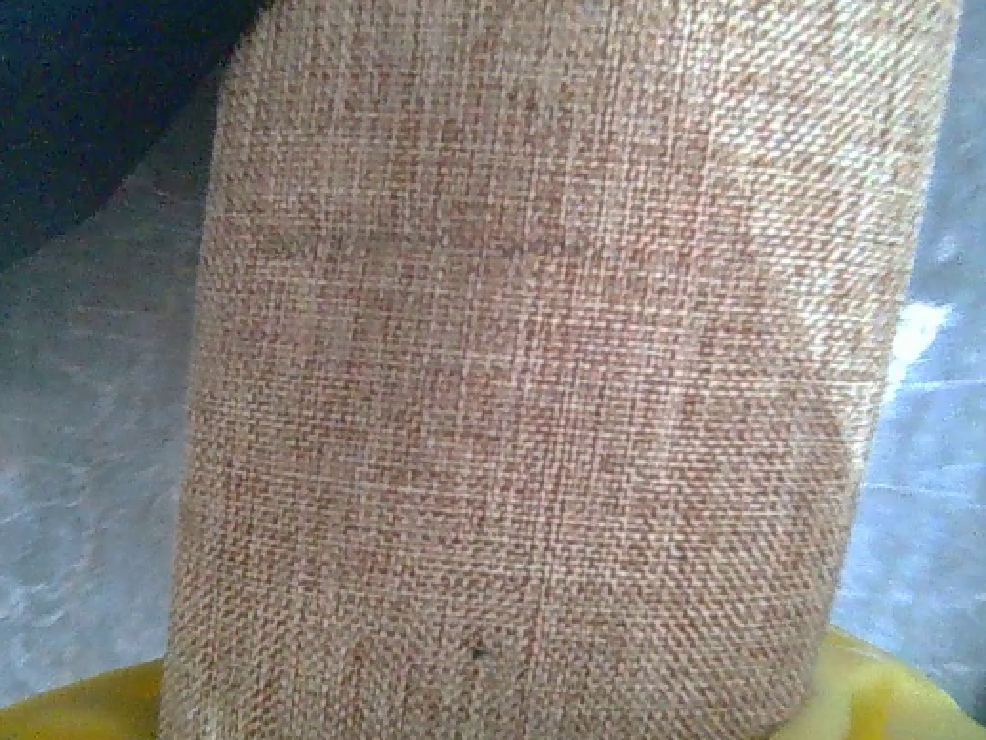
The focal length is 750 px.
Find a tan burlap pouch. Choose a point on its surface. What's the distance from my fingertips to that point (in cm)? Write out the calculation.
Where the fingertips would meet: at (438, 666), depth ≈ 9.4 cm
Tan burlap pouch: at (534, 407), depth ≈ 6.0 cm
Ahead = object depth - fingertip depth = 6.0 - 9.4 = -3.4 cm
Right of the fingertips ≈ 0.7 cm
Down from the fingertips ≈ -3.3 cm
Distance = √(ahead² + right² + down²) = √((-3.4)² + 0.7² + (-3.3)²) = 4.8 cm
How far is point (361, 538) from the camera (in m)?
0.062
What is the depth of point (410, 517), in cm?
6.2
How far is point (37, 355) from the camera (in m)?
0.118
